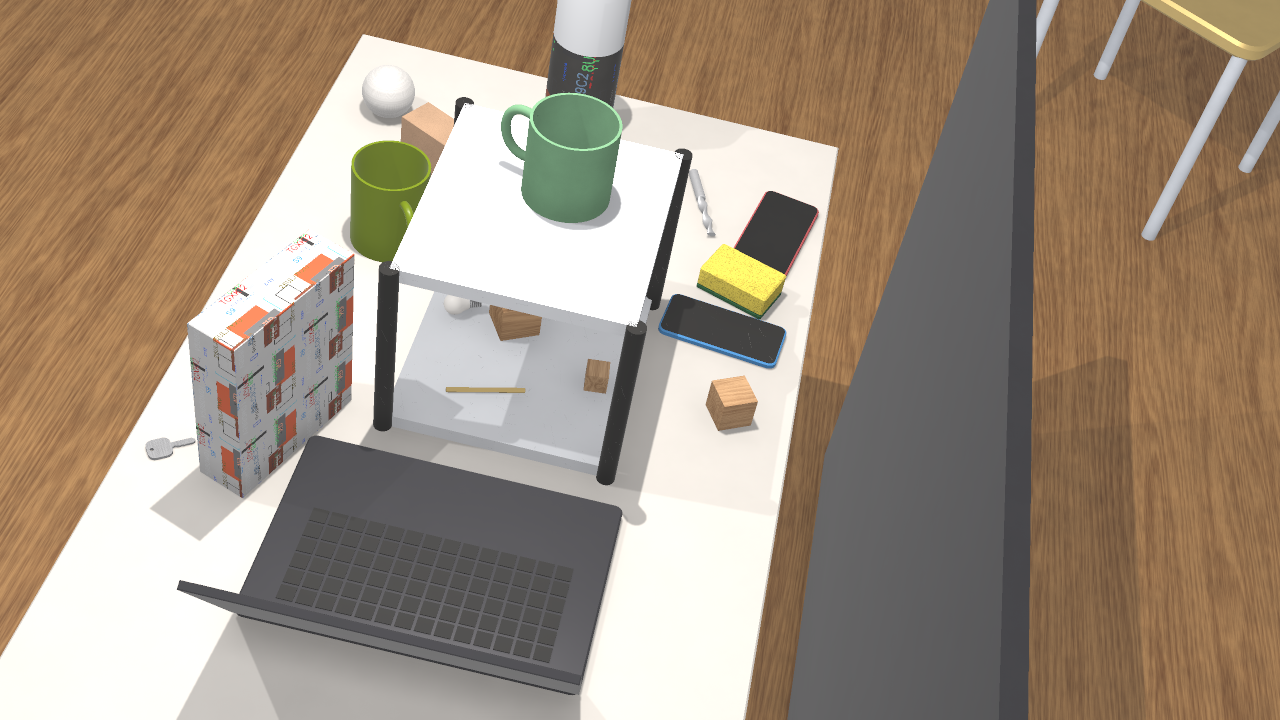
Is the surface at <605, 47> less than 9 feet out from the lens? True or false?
true
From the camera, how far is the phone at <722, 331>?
5.8 feet
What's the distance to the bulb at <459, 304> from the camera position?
5.6 feet
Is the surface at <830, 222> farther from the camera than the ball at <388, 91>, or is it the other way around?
the surface at <830, 222>
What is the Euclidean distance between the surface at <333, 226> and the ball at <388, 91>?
0.7 feet
